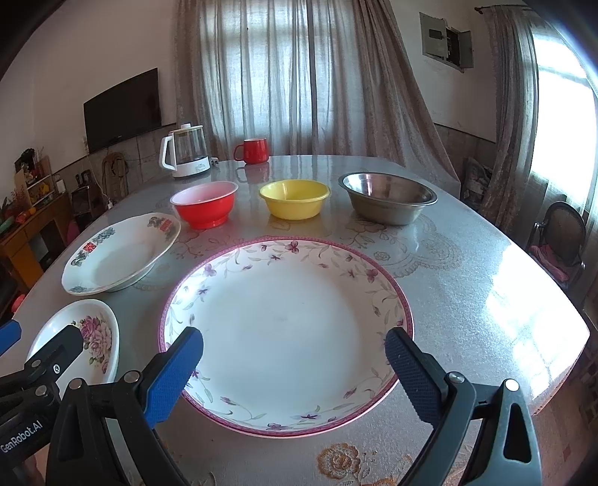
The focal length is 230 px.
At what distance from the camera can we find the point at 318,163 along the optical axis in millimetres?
684

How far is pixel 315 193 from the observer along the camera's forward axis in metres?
0.377

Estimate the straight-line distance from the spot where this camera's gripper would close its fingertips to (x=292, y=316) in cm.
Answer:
6.2

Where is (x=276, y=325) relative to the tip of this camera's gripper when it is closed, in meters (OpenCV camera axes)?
(-0.015, 0.016, 0.053)

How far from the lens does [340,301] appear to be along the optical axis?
20.0 cm

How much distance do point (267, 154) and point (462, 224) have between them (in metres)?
0.623

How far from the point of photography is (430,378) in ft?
0.207

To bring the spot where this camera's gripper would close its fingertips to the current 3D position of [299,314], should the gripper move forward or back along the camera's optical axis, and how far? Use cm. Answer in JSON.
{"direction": "forward", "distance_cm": 6.3}

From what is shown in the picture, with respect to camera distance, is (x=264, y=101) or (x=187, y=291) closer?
(x=187, y=291)

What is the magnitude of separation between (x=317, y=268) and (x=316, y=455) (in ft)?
0.572

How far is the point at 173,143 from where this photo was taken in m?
0.553

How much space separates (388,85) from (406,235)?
65.44 inches

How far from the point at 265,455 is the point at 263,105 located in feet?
6.244

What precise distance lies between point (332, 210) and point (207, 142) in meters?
1.695

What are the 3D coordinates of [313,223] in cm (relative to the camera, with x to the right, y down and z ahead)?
(2.9, -5.6, 33.9)

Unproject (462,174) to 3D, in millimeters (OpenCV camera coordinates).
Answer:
(1851, -955, 1900)

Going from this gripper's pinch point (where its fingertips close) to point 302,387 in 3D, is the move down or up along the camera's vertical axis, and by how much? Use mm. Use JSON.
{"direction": "down", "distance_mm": 48}

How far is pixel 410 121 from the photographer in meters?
1.385

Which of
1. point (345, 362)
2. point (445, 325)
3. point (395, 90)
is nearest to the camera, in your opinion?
point (345, 362)

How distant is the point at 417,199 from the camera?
340 mm

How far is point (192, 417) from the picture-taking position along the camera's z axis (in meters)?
0.118

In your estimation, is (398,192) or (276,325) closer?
(276,325)

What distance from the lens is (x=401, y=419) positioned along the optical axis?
0.114m

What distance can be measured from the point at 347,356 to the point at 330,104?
6.128 feet

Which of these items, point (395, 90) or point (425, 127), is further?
point (425, 127)

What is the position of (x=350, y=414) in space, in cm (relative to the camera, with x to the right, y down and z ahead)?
(3.1, 8.3, 10.2)

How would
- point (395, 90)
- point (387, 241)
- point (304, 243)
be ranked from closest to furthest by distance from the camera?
point (304, 243) → point (387, 241) → point (395, 90)
